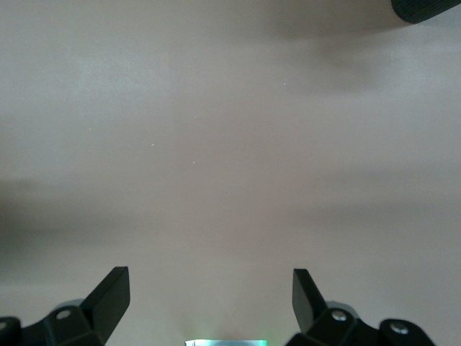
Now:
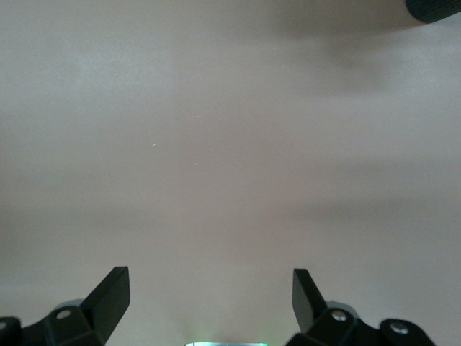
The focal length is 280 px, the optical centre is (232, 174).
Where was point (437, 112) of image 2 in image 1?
[426, 108]
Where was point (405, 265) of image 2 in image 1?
[401, 260]
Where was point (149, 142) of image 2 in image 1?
[148, 142]
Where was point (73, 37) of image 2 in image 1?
[74, 42]
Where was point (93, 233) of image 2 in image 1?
[94, 233]
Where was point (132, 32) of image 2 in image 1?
[130, 37]
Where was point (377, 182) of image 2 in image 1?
[371, 177]
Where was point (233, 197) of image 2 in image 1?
[230, 195]
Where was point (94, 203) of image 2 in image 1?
[95, 203]
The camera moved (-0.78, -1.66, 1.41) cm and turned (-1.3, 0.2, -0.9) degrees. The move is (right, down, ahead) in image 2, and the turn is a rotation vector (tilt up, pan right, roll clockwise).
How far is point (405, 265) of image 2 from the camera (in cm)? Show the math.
Same point in image 1: (401, 260)
Lens distortion: small
Without the rotation = (401, 260) rotated by (1.3, -0.2, 0.9) degrees = (397, 256)
Shift in y = 256 − 265 = -9 px, too small to triangulate
Depth by eye ≈ 58.3 cm
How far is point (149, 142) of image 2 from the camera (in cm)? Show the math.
Same point in image 1: (148, 142)
Lens distortion: small
Without the rotation = (148, 142) rotated by (1.3, -0.2, 0.9) degrees = (147, 134)
Shift in y = 134 − 142 = -8 px, too small to triangulate
Depth by eye ≈ 54.0 cm
